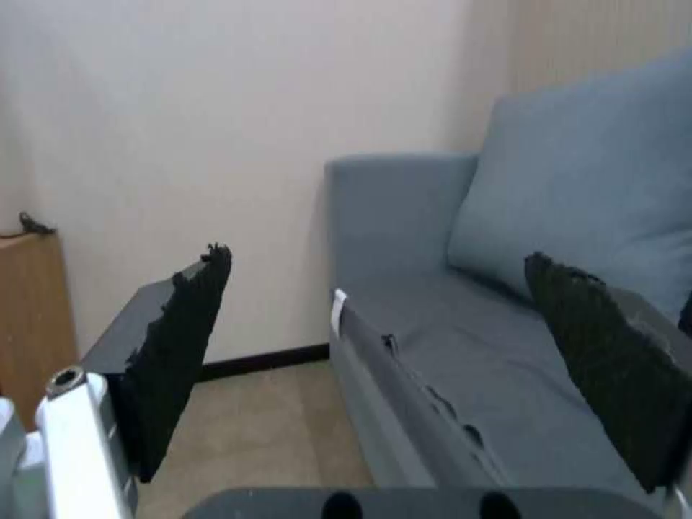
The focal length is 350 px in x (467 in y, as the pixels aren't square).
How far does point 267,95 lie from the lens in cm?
117.6

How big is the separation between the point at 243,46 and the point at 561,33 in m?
1.055

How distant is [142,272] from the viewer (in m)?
1.146

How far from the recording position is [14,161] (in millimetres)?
1019

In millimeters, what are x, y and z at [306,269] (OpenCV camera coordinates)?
(-149, 22, 1295)

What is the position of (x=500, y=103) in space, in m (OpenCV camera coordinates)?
(0.503, -0.389, 1.151)

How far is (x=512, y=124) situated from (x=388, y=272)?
0.508 meters

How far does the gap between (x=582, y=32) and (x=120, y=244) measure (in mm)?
1551

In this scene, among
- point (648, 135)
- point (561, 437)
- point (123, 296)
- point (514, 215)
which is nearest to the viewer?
point (561, 437)

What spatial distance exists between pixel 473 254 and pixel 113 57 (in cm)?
116.3

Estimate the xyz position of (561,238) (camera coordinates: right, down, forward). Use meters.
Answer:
(0.473, -0.038, 0.775)

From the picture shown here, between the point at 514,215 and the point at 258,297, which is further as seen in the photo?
the point at 258,297

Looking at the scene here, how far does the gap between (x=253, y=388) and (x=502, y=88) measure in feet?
4.187

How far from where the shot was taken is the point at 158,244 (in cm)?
114.9

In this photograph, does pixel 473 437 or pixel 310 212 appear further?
pixel 310 212

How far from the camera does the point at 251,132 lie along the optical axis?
1.179 metres

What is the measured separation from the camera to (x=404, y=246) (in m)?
1.184

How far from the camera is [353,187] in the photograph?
1.149 meters

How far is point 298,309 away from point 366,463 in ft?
1.811

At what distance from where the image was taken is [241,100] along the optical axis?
1.157m

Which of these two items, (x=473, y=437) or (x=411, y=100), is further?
(x=411, y=100)

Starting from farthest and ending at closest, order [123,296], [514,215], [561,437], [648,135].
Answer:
1. [123,296]
2. [514,215]
3. [648,135]
4. [561,437]

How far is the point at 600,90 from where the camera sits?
2.658ft
